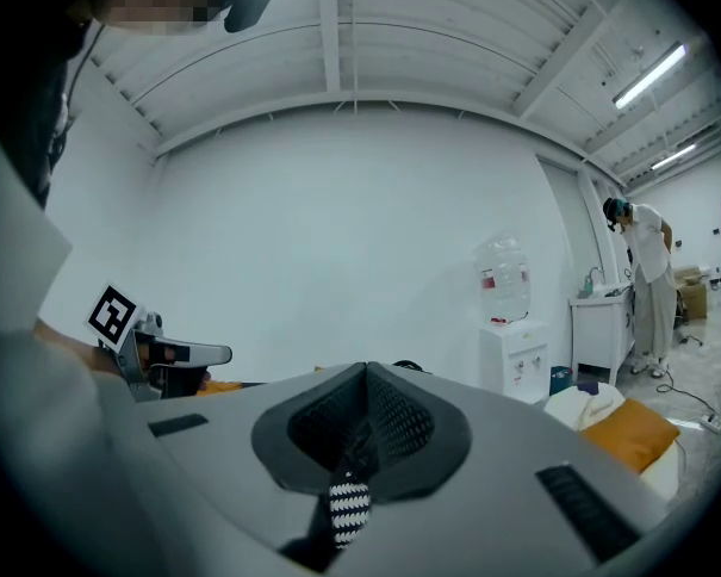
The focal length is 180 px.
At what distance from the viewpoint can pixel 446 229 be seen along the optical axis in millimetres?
1085

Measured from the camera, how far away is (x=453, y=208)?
3.607 ft

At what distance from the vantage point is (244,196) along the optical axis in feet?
3.624

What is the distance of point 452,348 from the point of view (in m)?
1.023

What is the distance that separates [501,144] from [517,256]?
4.729 feet

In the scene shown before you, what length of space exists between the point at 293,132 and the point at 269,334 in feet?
5.127

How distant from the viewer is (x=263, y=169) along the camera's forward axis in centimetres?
112.3

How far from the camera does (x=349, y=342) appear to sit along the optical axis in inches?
40.39

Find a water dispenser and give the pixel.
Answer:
[508, 289]

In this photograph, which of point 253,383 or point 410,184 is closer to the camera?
point 253,383

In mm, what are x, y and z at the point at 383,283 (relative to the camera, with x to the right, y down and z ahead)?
(133, -31, 1056)

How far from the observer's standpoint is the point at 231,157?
1.139 meters

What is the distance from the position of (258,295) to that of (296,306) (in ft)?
0.867

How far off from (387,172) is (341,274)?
0.799 meters

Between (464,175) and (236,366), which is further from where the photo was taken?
(464,175)

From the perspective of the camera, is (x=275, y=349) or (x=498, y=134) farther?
(x=498, y=134)

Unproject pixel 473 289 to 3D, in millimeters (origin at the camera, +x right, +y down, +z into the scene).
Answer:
(735, 10, 1053)

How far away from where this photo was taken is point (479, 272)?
0.929 meters
